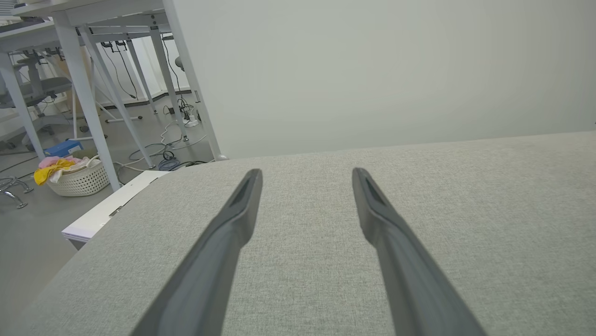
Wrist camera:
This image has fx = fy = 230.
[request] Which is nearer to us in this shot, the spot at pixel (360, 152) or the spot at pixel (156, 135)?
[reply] the spot at pixel (360, 152)
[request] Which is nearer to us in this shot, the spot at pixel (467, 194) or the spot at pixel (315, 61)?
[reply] the spot at pixel (467, 194)
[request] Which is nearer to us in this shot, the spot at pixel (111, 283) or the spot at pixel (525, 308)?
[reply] the spot at pixel (525, 308)
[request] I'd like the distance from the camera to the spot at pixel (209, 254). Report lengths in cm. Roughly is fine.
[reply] 6 cm
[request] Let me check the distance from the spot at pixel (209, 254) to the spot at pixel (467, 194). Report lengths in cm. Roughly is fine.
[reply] 33 cm
